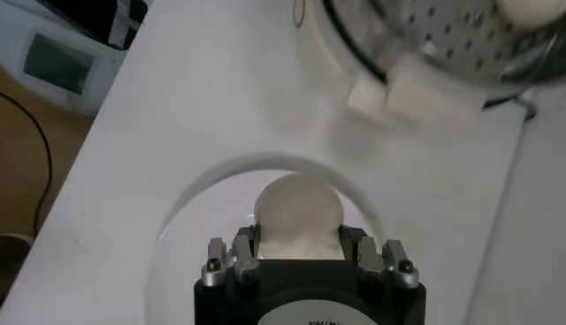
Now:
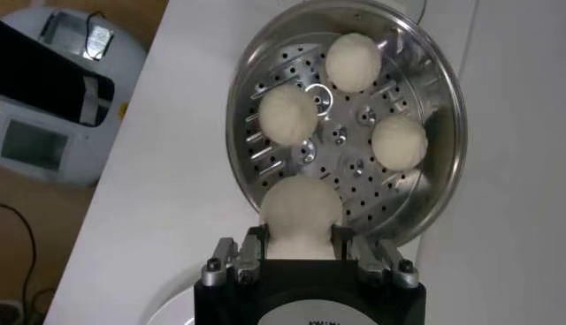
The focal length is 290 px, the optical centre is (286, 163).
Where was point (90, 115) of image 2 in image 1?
[120, 36]
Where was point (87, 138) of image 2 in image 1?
[115, 61]
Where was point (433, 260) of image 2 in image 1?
[522, 195]
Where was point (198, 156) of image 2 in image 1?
[252, 30]
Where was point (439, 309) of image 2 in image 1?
[525, 256]
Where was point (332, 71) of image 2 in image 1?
out of view
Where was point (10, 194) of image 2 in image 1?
[30, 124]
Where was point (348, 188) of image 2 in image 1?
[462, 42]
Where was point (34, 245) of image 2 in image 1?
[50, 181]
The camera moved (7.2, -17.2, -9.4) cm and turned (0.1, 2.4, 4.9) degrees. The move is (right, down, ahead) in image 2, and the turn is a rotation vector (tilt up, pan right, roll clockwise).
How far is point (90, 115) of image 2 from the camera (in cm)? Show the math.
Match in image 1: (120, 36)
Lens distortion: small
With the camera's turn undone = (120, 36) rotated by (-0.1, -2.4, -4.9) degrees = (93, 49)
Parallax in y = 49 - 115 = -66 px
Pixels from centre = 49 - 163 = -114 px
Depth = (focal length * move down - pixels from centre * move ahead) / parallax = (290 * (-17.2) - (-114) * (-9.4)) / (-66) = (-4988 - 1071.6) / (-66) = -6059.6 / (-66) = 91.8 cm
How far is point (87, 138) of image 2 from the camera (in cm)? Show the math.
Match in image 1: (115, 61)
Lens distortion: small
With the camera's turn undone = (115, 61) rotated by (-0.1, -2.4, -4.9) degrees = (90, 75)
Parallax in y = 75 - 138 = -63 px
Pixels from centre = 75 - 163 = -88 px
Depth = (focal length * move down - pixels from centre * move ahead) / parallax = (290 * (-17.2) - (-88) * (-9.4)) / (-63) = (-4988 - 827.2) / (-63) = -5815.2 / (-63) = 92.3 cm
